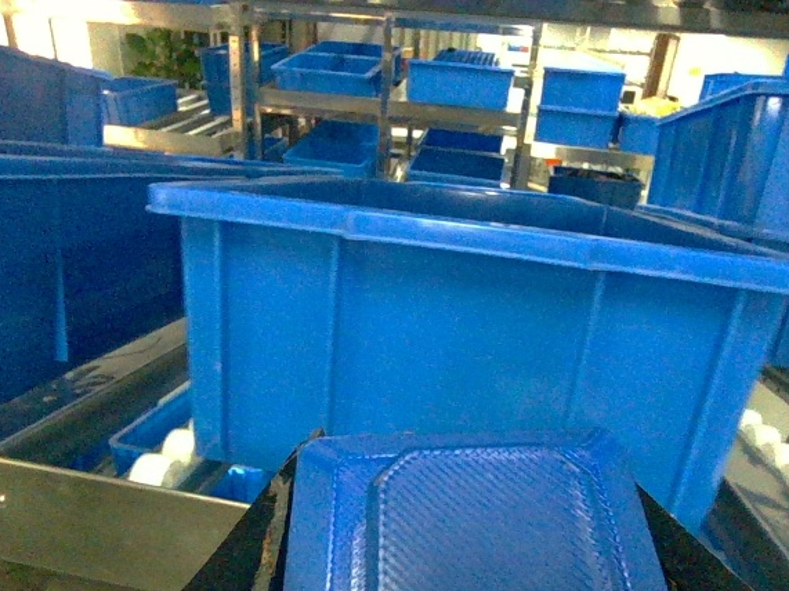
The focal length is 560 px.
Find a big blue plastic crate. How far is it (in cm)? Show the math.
Position in the image: (431, 318)
Endpoints: (187, 301), (755, 380)
Size in the image = sqrt((755 - 187)^2 + (380 - 301)^2) = 573 px
Real size: about 30.3 cm
Depth = focal length * real size / size in the image = 560 * 30.3 / 573 = 29.6 cm
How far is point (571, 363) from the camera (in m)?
0.29
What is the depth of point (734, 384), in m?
0.28
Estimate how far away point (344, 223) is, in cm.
26.7
